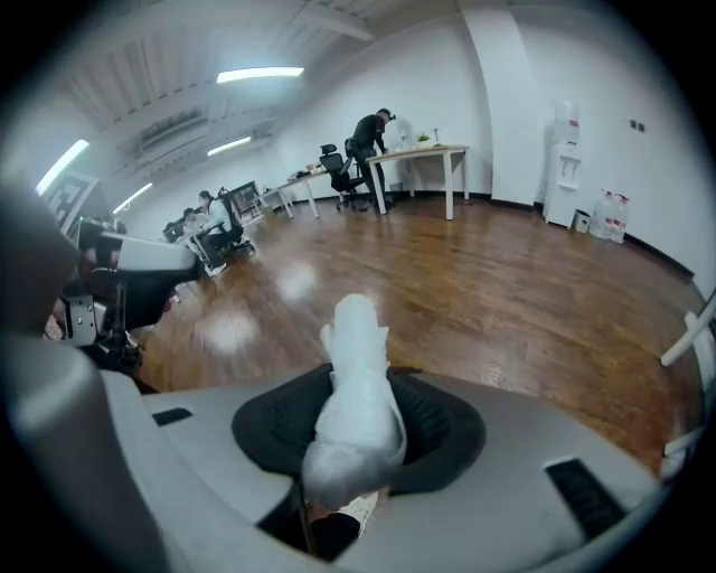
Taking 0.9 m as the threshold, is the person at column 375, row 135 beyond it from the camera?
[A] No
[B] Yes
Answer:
[B]
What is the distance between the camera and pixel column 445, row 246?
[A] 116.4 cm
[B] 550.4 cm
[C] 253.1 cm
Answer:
[A]
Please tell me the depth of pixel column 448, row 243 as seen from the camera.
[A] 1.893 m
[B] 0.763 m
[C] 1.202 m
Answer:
[C]
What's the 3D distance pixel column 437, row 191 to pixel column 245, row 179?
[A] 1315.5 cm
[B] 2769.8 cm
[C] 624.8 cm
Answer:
[C]
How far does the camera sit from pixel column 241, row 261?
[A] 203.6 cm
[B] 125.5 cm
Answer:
[A]
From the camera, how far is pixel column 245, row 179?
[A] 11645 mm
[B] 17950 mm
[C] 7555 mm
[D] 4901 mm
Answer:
[D]
